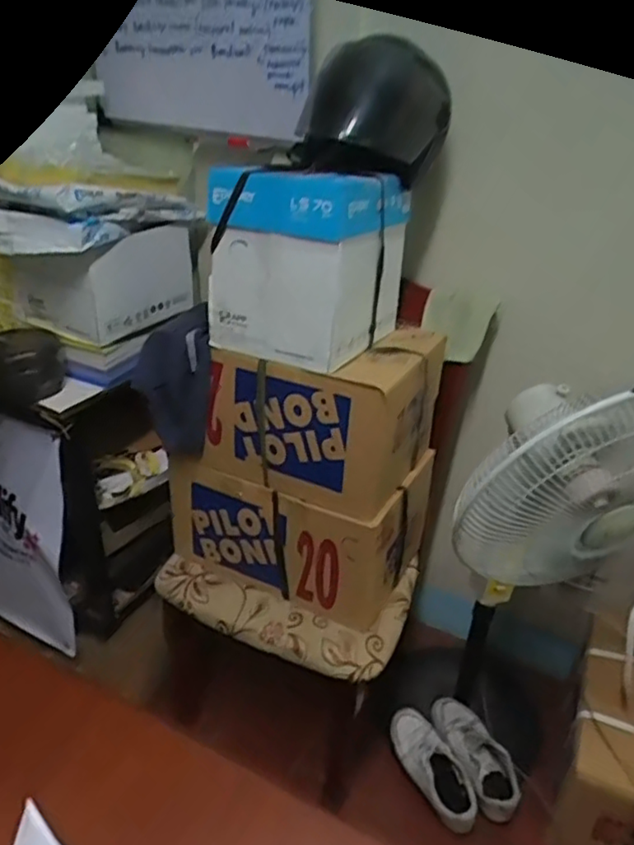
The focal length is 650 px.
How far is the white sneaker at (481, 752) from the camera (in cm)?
139.9
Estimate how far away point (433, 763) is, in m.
1.34
